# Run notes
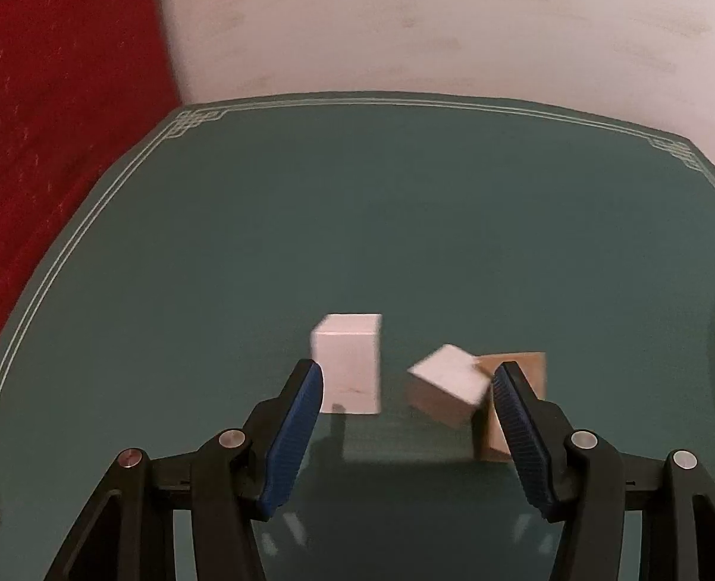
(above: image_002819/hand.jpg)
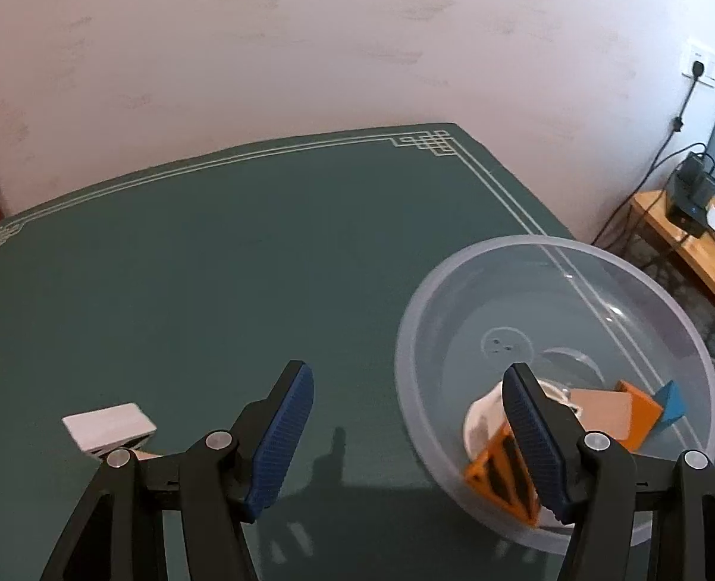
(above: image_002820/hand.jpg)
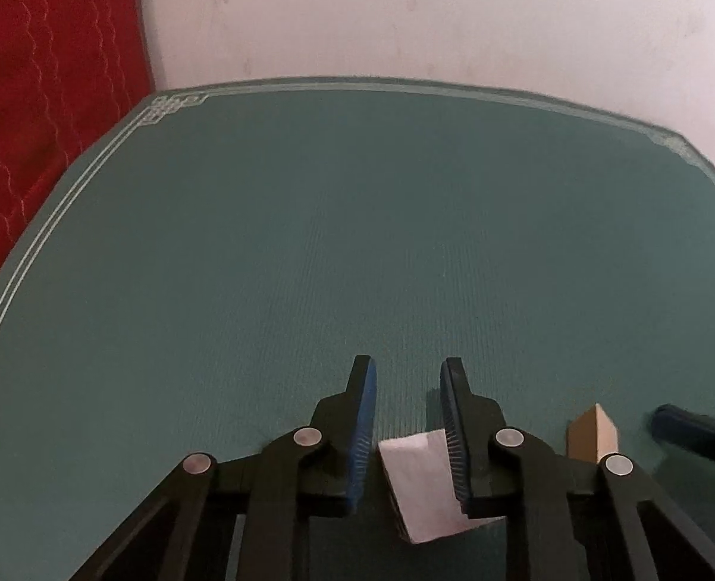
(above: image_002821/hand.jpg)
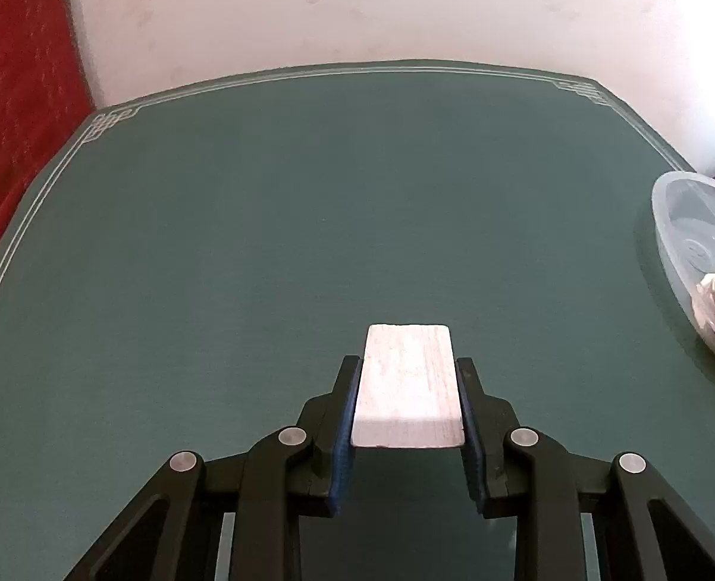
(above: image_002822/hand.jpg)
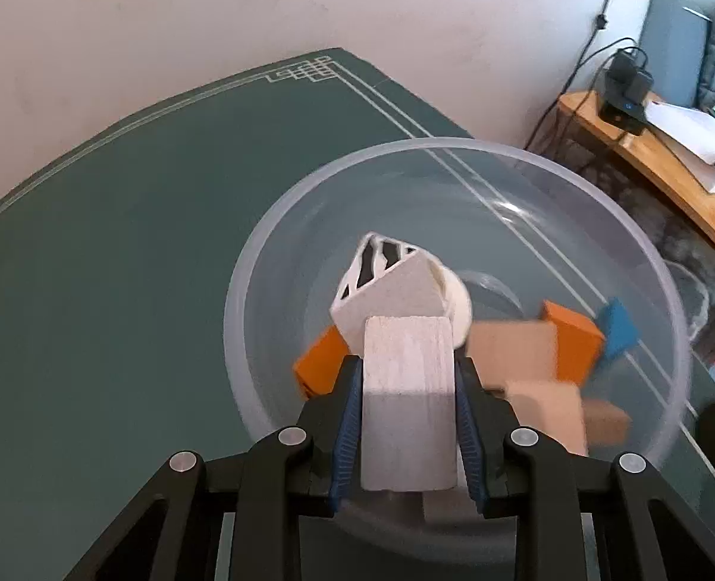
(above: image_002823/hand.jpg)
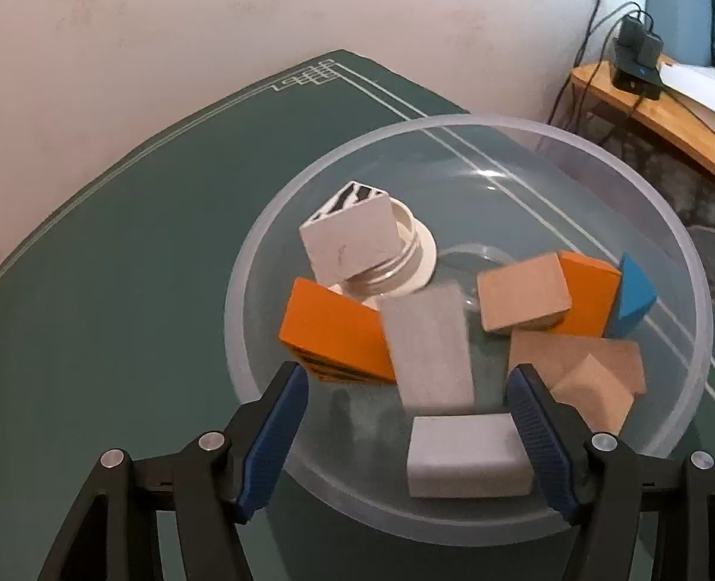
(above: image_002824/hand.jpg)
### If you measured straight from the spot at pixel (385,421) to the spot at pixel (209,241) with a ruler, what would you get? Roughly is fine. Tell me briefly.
Close to 175 millimeters.

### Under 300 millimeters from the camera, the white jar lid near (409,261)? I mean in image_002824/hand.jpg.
Yep.

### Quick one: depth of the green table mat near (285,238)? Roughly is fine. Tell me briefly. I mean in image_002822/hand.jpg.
I'd say 222 millimeters.

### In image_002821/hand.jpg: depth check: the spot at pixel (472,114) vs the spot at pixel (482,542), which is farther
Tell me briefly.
the spot at pixel (472,114)

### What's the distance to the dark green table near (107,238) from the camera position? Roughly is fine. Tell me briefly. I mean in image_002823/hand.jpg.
About 235 millimeters from the camera.

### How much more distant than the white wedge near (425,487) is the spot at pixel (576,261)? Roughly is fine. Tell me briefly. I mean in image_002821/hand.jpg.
87 millimeters.

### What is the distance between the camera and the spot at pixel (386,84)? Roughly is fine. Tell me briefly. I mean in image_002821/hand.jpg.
Maybe 360 millimeters.

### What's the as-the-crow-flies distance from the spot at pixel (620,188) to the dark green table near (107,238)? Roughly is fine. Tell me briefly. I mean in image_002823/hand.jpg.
Somewhere around 745 millimeters.

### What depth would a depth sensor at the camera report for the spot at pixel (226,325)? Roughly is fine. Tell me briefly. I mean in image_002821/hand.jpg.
Depth: 174 millimeters.

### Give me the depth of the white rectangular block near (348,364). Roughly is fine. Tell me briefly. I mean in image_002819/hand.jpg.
168 millimeters, roughly.

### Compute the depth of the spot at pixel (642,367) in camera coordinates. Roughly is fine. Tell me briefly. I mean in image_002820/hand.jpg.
205 millimeters or so.

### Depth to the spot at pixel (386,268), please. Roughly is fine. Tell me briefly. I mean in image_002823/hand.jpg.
About 132 millimeters.

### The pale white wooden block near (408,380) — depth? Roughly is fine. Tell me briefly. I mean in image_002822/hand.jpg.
I'd say 103 millimeters.

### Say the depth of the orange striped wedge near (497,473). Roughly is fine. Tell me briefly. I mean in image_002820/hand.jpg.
Close to 130 millimeters.

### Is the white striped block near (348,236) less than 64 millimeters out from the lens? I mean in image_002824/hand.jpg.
Nope.

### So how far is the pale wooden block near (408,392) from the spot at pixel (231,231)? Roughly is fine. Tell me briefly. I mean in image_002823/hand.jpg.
Estimated: 170 millimeters.

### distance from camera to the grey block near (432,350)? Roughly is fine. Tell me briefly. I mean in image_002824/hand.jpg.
Looks like 137 millimeters.

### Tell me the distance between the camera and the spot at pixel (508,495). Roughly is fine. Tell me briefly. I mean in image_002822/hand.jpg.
62 millimeters or so.

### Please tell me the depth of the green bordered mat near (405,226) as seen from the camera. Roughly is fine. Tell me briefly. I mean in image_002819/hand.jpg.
The green bordered mat near (405,226) sits about 252 millimeters away.

